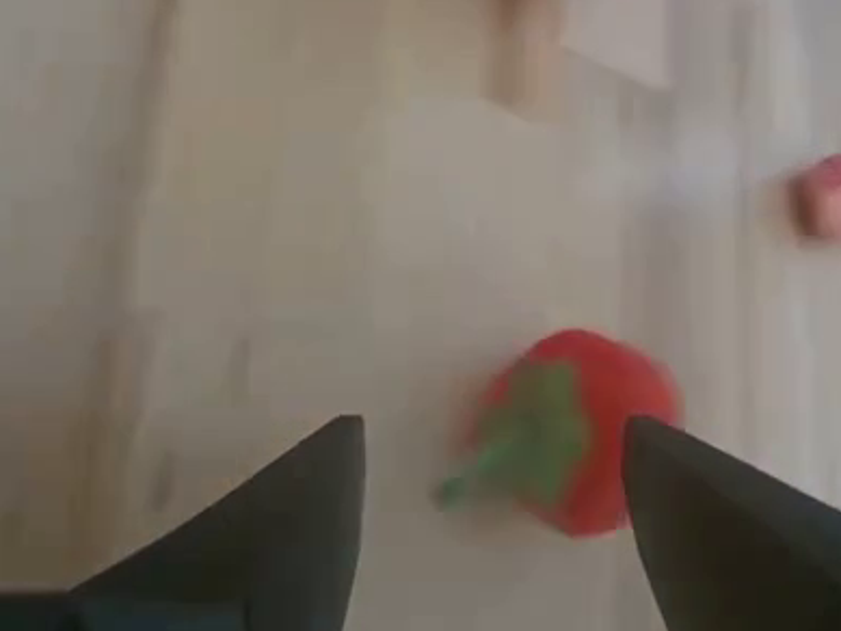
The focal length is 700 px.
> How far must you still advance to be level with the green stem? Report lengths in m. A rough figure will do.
0.02 m from the fingertips.
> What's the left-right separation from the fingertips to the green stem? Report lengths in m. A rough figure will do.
About 0.01 m to the right, I think.
